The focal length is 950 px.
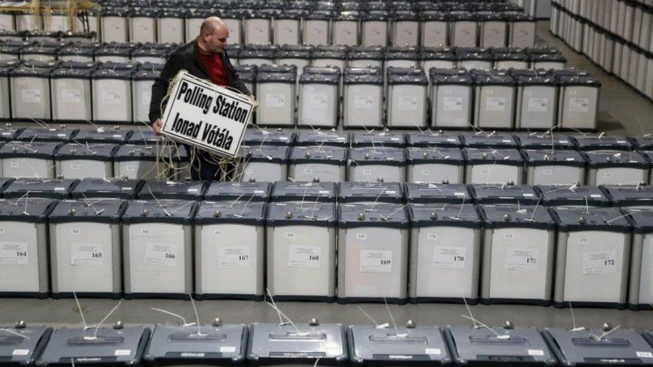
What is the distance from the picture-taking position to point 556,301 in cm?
780

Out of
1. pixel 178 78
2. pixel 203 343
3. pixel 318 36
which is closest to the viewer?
pixel 203 343

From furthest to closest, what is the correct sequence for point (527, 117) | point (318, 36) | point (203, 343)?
point (318, 36) > point (527, 117) > point (203, 343)

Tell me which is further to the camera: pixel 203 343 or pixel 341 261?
pixel 341 261

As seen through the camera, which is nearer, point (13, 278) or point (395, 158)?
point (13, 278)

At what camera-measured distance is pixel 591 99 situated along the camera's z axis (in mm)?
15344

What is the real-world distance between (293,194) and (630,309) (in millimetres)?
2987

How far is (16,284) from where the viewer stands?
7.75 metres

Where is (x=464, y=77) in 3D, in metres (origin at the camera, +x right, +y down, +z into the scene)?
(2.20, -1.68, 15.16)

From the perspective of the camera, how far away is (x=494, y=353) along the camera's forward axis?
5.40m

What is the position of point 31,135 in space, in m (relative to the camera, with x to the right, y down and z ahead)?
(-3.30, -0.54, 10.65)

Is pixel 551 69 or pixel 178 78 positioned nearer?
pixel 178 78

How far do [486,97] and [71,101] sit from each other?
6.57 meters

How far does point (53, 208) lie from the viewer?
7.78 m

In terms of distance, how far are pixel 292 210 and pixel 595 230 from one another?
244 cm

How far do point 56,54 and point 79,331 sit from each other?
1220 cm

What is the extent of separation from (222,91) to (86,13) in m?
14.9

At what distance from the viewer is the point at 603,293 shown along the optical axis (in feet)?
25.5

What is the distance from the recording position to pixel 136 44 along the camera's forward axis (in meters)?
17.8

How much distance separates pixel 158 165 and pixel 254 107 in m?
1.28

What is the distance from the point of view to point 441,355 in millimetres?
5371

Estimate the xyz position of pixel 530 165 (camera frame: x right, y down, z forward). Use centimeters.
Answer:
(213, -19, 994)

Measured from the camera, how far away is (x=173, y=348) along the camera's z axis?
17.6 feet
